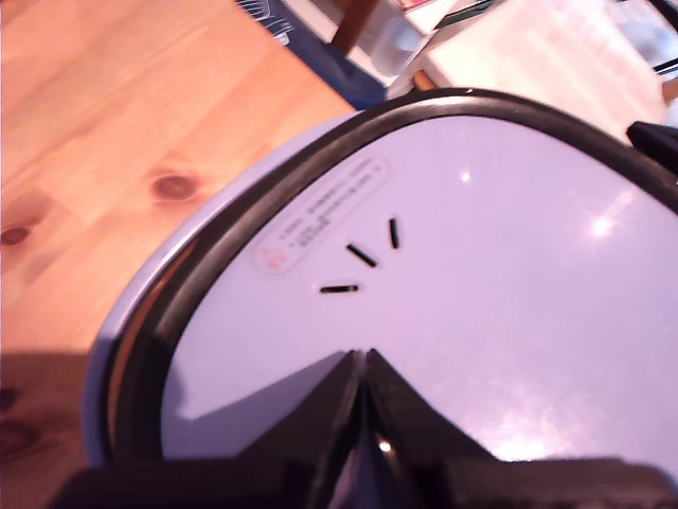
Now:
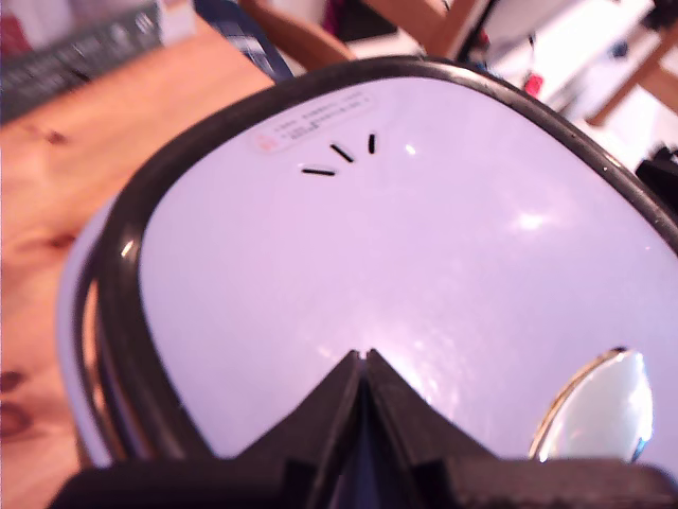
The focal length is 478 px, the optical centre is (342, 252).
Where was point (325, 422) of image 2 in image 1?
on the gripper
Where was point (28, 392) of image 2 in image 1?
[30, 406]
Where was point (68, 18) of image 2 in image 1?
out of view
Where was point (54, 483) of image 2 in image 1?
hidden
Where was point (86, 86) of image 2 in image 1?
out of view
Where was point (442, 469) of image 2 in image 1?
on the gripper
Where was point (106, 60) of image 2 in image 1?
out of view
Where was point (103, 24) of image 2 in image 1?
out of view
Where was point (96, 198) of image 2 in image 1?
[38, 176]
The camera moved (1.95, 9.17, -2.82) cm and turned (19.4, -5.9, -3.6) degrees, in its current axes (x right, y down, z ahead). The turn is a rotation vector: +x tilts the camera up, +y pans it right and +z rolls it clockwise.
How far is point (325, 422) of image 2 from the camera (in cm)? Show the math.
Match in image 1: it moves with the camera, so can't triangulate
Estimated depth ≈ 9.1 cm
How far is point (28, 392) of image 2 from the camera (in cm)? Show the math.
Match in image 1: (30, 406)
Lens distortion: small
With the camera's turn undone = (30, 406) rotated by (-19.4, 5.9, 3.6) degrees = (34, 574)
Parallax in y = 574 - 392 = 182 px
Pixels from centre = 574 - 252 = 322 px
Depth = (focal length · move down - pixels from centre · move ahead) / parallax = (478 · 9.17 - 322 · (-2.82)) / 182 = (4383.26 - (-908.04)) / 182 = 5291.3 / 182 = 29.1 cm
